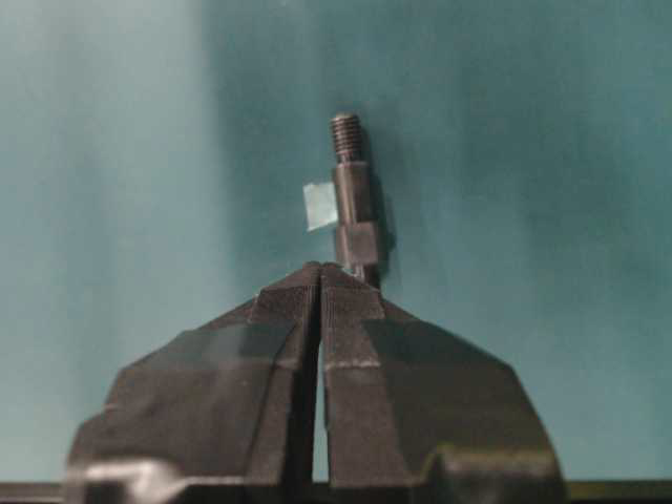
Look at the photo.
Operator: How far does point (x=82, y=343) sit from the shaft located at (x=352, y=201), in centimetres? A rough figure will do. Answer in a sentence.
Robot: From the shaft located at (x=352, y=201) to point (x=82, y=343) it is 12 centimeters.
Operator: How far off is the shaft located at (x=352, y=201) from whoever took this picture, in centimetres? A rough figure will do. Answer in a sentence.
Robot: From the lens, the shaft located at (x=352, y=201) is about 24 centimeters away.
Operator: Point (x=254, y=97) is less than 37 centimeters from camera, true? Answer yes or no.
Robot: Yes.
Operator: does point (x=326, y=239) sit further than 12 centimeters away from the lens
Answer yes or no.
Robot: Yes.
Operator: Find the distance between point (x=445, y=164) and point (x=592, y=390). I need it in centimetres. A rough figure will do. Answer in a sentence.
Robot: distance from point (x=445, y=164) to point (x=592, y=390) is roughly 10 centimeters
